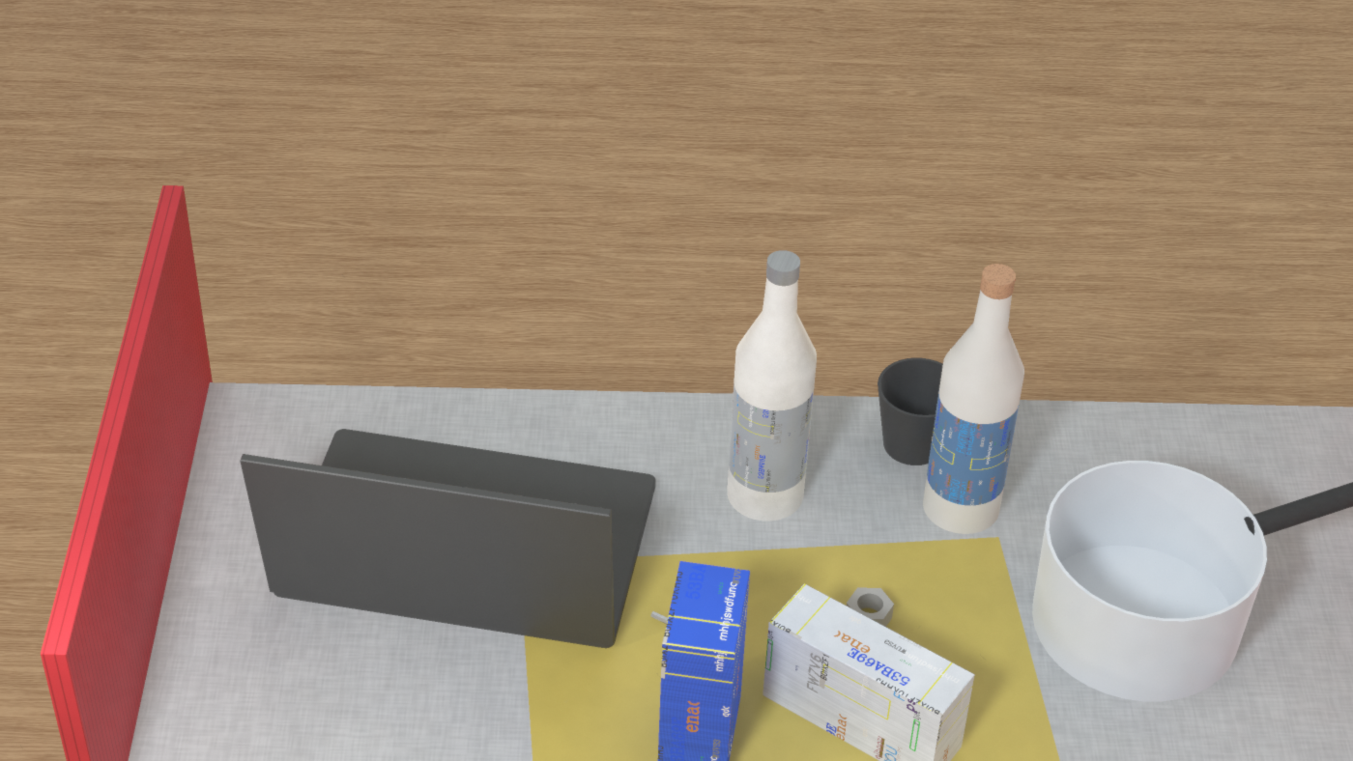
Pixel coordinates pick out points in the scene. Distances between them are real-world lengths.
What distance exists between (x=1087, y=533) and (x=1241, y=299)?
1.35 m

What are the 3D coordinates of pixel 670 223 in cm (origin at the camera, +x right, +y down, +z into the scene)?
(-1.0, -24.2, 356.7)

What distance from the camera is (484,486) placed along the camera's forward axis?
2275 millimetres

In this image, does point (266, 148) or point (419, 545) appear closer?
point (419, 545)

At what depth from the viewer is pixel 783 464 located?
7.274 feet

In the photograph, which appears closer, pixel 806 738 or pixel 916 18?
pixel 806 738

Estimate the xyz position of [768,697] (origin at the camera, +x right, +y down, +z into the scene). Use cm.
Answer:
(8.4, 28.8, 210.4)

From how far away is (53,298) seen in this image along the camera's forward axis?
3398 millimetres

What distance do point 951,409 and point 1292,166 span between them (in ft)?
5.76

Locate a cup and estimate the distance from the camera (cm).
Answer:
(909,408), 235.9 cm

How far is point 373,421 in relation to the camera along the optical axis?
7.724 ft

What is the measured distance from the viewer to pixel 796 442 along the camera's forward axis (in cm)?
220.6

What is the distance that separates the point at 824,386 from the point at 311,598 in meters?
1.28

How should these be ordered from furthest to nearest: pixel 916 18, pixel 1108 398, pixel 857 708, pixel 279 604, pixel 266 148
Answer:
pixel 916 18 → pixel 266 148 → pixel 1108 398 → pixel 279 604 → pixel 857 708

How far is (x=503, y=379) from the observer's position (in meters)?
3.30

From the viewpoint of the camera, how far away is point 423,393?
2386 millimetres

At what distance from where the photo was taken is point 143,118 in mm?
3723

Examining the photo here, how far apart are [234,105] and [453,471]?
1.64 m
